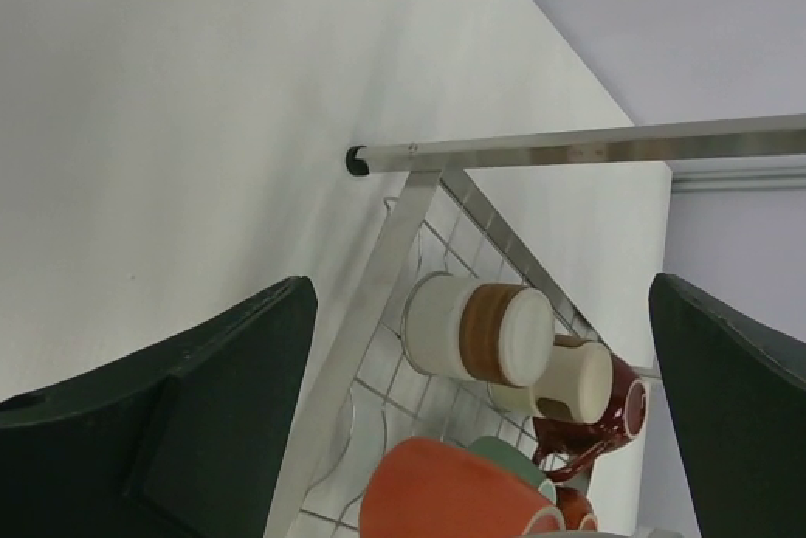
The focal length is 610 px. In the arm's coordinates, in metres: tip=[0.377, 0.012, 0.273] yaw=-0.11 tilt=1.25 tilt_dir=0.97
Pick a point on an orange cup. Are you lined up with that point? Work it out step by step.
Orange cup: pixel (439, 503)
Going straight down, the gripper lands at: (65, 288)
Offset right in the image ≈ 0.152 m
Offset up in the image ≈ -0.119 m
Image right, in the arm's axes = (cos(yaw), sin(yaw)) = (cos(-0.11), sin(-0.11)) = (0.994, -0.110)
Image up, in the arm's axes = (-sin(yaw), cos(yaw)) = (0.110, 0.994)
Move = offset right × image right + offset up × image up = 0.152 × (0.994, -0.110) + (-0.119) × (0.110, 0.994) = (0.138, -0.135) m
Target = tip + move = (0.377, 0.012) + (0.138, -0.135) = (0.515, -0.123) m
Length of the move = √(0.138² + (-0.135)²) = 0.193 m
Lined up (within 0.02 m)? 0.193 ≥ 0.02, so no
